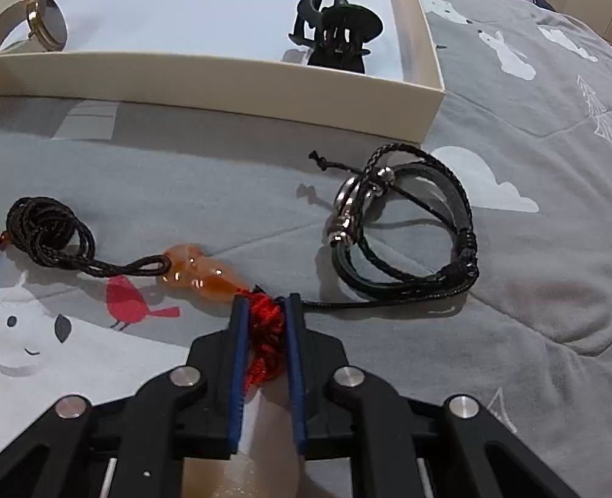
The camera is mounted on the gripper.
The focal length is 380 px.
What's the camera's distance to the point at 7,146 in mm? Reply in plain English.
Somewhere near 147 mm.
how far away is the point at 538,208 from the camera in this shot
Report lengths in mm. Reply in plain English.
Estimated at 163 mm.
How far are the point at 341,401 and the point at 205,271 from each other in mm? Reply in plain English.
I get 71 mm.
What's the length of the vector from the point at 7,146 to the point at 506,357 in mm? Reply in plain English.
Just about 256 mm.
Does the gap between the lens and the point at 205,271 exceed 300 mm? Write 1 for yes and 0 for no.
0
